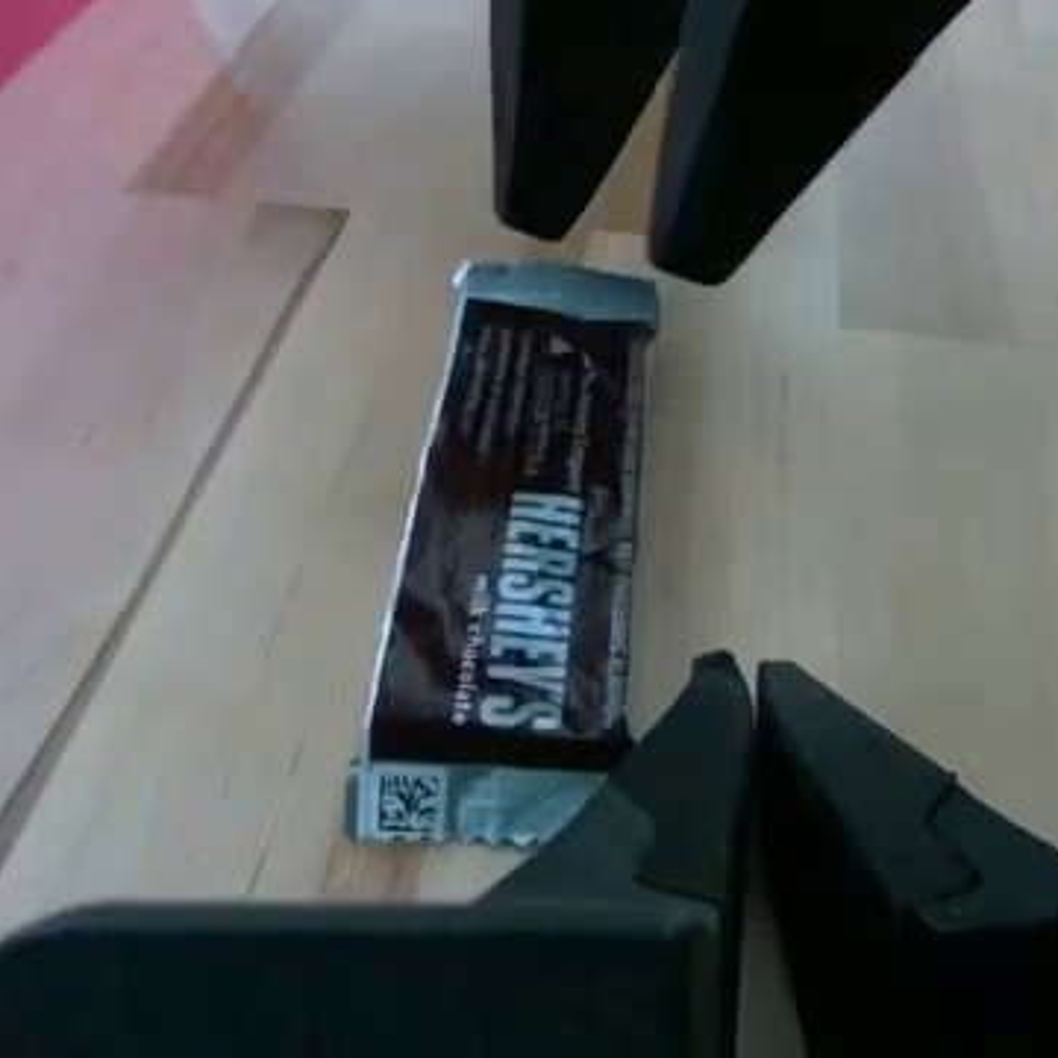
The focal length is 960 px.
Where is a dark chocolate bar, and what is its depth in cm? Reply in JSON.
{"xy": [501, 677], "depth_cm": 10.5}
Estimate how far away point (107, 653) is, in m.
0.114
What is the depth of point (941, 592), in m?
0.123
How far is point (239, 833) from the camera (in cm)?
10.1
